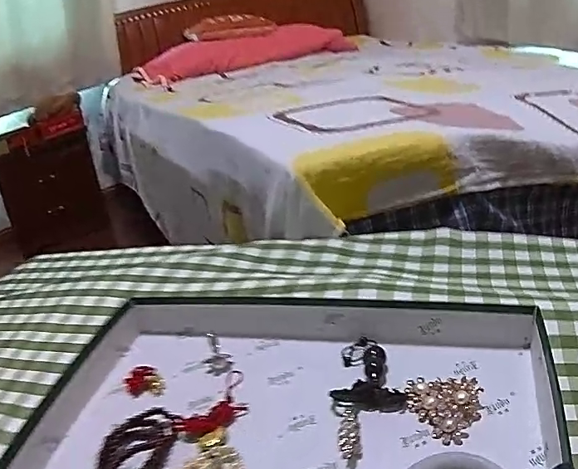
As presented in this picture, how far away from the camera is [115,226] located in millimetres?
2235

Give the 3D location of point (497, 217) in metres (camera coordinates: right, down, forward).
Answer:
(0.300, -0.033, 0.703)

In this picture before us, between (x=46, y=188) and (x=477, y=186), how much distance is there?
1944mm

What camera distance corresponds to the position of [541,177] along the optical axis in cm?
73.3

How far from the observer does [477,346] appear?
0.346m

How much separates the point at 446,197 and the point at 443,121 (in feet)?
0.490

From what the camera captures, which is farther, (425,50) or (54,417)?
(425,50)

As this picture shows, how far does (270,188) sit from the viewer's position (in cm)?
64.5

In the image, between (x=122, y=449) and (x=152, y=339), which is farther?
(x=152, y=339)

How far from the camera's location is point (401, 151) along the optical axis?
632 mm

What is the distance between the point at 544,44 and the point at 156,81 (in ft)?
5.021

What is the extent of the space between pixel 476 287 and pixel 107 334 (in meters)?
0.314

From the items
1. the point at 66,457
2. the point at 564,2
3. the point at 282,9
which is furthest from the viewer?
the point at 282,9

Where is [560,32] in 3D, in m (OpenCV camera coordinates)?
(0.938, -0.793, 1.573)

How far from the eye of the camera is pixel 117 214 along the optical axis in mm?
2355

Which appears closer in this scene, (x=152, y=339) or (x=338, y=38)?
(x=152, y=339)

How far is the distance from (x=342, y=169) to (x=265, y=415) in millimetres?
357

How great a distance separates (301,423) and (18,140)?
84.25 inches

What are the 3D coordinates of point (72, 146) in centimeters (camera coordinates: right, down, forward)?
(-94.8, -41.9, 208.2)

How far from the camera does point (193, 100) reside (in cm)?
128.6

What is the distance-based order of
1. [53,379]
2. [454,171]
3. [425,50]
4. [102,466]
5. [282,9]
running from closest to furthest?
[102,466], [53,379], [454,171], [425,50], [282,9]

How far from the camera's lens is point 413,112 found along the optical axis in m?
0.799

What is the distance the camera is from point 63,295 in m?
0.529
